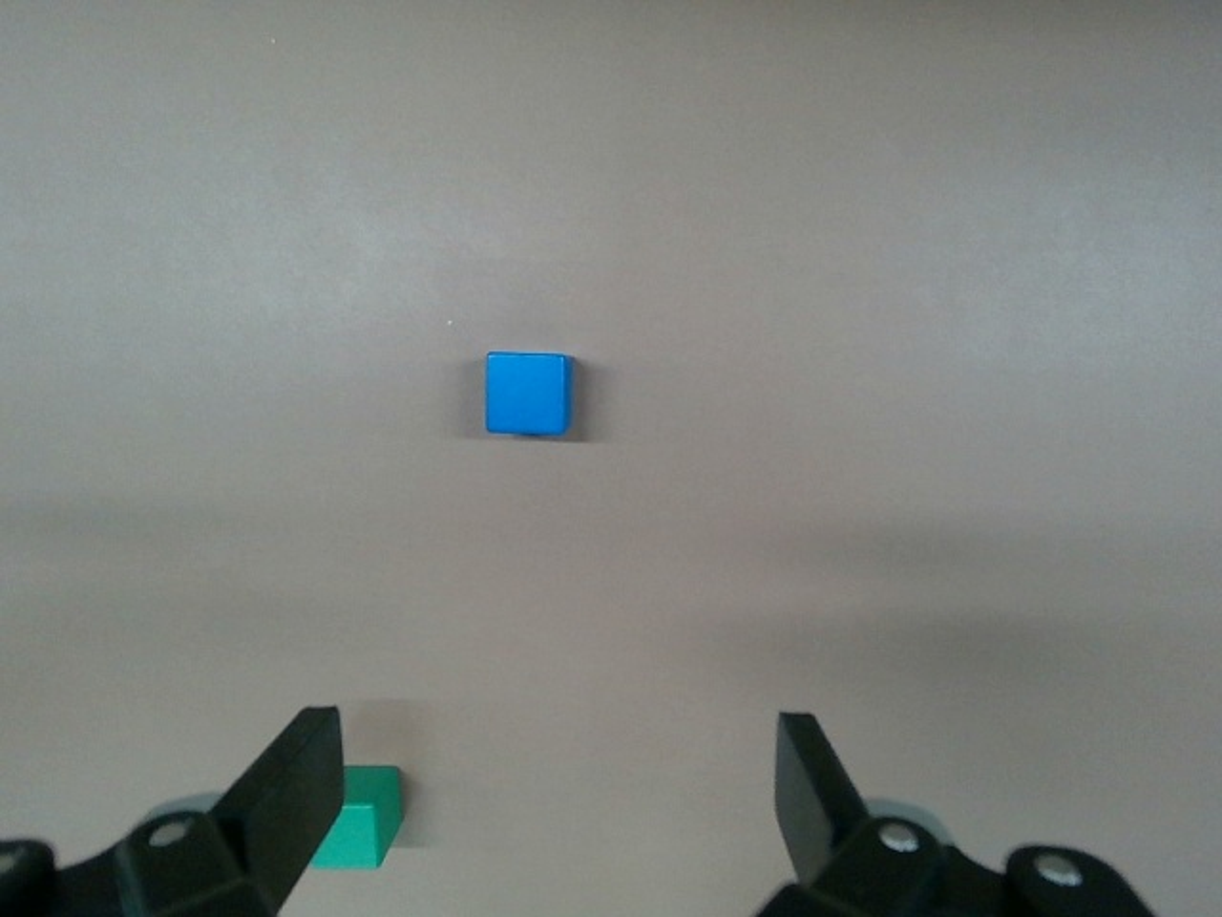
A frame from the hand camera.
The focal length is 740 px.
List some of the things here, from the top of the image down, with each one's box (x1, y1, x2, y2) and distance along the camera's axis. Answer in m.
1. blue cube: [485, 352, 573, 436]; 0.454 m
2. green cube: [311, 766, 403, 869]; 0.492 m

